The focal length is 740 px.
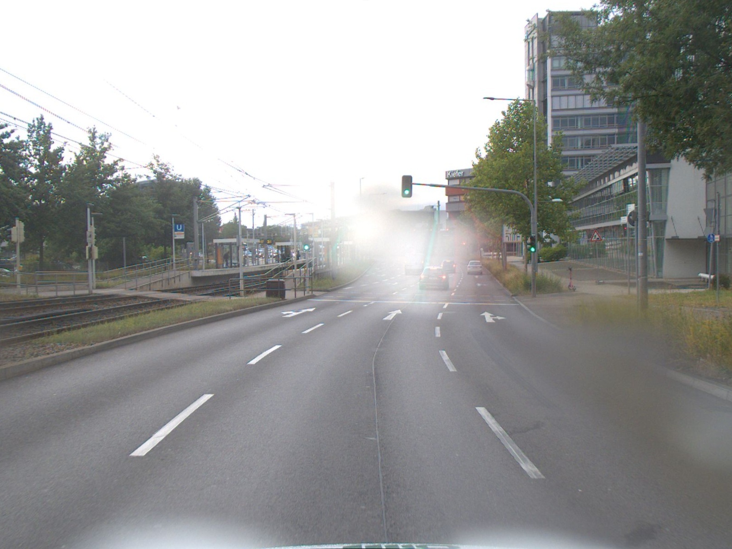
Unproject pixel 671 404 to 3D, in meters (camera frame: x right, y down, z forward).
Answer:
(3.67, 1.49, 8.90)

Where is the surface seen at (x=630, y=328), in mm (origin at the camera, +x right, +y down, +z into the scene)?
(5099, 990, 14275)

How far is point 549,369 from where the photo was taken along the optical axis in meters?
12.0

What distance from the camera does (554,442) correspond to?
22.6ft

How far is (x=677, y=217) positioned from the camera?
52991 millimetres

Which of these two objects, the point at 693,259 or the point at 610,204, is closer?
the point at 693,259

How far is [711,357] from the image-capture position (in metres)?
10.9

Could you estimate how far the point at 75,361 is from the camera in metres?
12.0

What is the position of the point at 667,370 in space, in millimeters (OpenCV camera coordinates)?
(4688, 1428, 11527)

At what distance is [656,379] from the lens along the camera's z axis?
35.9 ft

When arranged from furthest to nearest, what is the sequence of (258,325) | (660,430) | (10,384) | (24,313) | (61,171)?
1. (61,171)
2. (24,313)
3. (258,325)
4. (10,384)
5. (660,430)

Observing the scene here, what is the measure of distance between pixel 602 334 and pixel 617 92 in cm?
529

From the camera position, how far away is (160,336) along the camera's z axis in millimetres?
16302

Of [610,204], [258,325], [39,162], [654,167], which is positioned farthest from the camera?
[610,204]

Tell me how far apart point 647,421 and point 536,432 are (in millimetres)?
1528

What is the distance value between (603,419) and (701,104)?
5.39 m

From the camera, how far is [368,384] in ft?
32.9

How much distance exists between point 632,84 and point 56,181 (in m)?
62.6

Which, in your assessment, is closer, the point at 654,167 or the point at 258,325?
the point at 654,167

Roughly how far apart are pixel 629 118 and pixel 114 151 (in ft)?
228

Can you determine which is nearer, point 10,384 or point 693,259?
point 10,384

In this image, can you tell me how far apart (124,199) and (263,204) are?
80.3ft

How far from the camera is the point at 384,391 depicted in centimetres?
955
